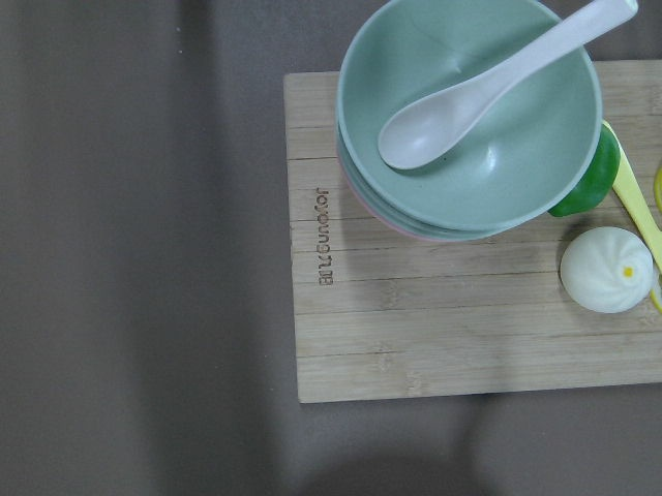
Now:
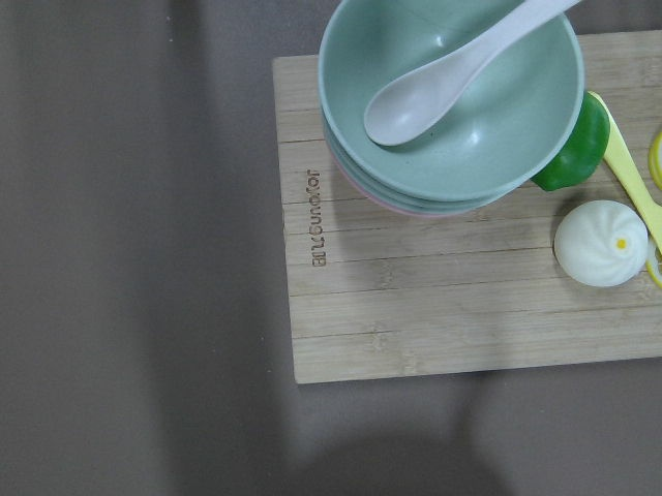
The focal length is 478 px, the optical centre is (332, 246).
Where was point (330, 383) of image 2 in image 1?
[333, 403]
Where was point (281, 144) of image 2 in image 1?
[291, 160]
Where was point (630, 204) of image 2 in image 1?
[635, 230]
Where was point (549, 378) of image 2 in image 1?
[551, 402]
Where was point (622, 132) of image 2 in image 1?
[629, 159]
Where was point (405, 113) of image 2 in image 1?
[420, 137]
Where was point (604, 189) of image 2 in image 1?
[610, 215]
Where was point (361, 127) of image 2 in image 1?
[375, 150]
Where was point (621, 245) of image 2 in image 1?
[627, 273]
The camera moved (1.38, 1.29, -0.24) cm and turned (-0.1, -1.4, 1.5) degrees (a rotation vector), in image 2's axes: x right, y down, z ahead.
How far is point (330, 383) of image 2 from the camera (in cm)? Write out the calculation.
In image 1: (333, 403)
Lens distortion: small
Corrected for the turn = (333, 403) rotated by (0.1, 1.4, -1.5) degrees = (349, 402)
Shift in x = 349 − 330 = 19 px
Pixels from centre = 349 − 332 = 17 px
Depth = (focal length × move right − pixels from centre × move ahead) / shift = (478 × 1.38 − 17 × (-0.24)) / 19 = (659.64 − (-4.08)) / 19 = 663.72 / 19 = 34.9 cm
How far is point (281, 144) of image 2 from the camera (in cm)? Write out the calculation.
In image 1: (291, 160)
Lens distortion: small
Corrected for the turn = (291, 160) rotated by (0.1, 1.4, -1.5) degrees = (300, 160)
Shift in x = 300 − 281 = 19 px
Pixels from centre = 300 − 332 = -32 px
Depth = (focal length × move right − pixels from centre × move ahead) / shift = (478 × 1.38 − (-32) × (-0.24)) / 19 = (659.64 − 7.68) / 19 = 651.96 / 19 = 34.3 cm
